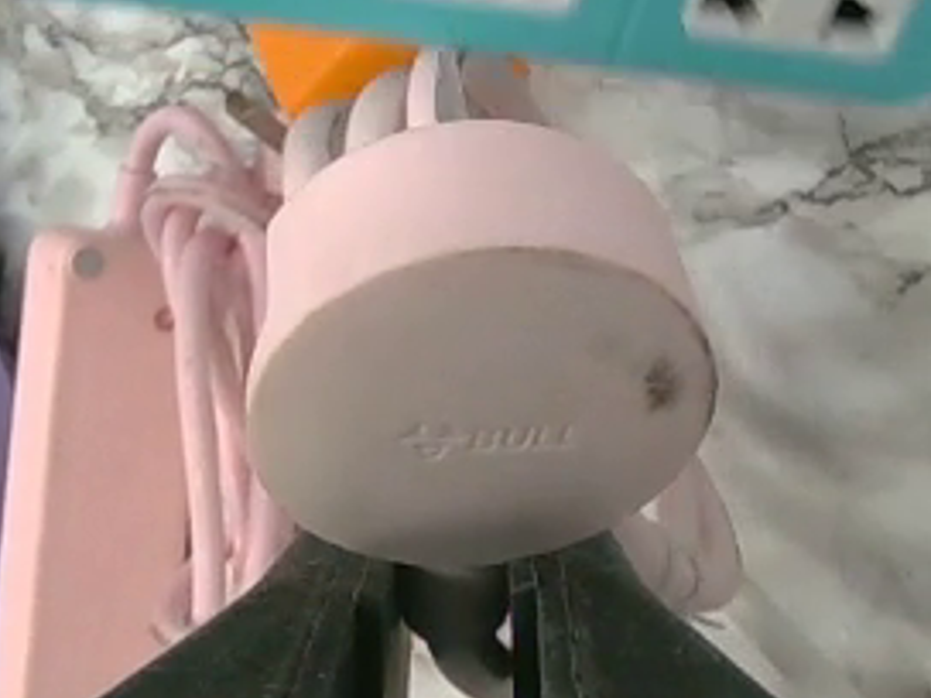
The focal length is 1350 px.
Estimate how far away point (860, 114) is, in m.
0.25
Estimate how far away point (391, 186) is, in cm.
9.7
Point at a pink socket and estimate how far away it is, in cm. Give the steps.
Position in the image: (487, 378)
Edges: (252, 386), (692, 298)
Apparent size = √((692 - 252)² + (386 - 298)²) = 449 px
True size ≈ 3.2 cm
Depth = focal length × true size / apparent size = 1350 × 3.2 / 449 = 9.6 cm
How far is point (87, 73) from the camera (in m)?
0.42
